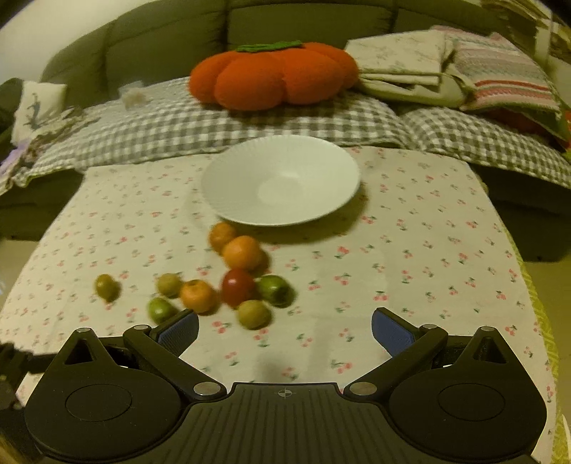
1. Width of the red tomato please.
3.4 cm
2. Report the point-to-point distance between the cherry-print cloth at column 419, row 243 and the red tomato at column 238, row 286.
21.6 cm
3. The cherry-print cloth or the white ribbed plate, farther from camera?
The white ribbed plate
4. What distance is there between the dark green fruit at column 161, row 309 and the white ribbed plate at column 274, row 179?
24.7 cm
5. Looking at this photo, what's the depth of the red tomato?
24.5 cm
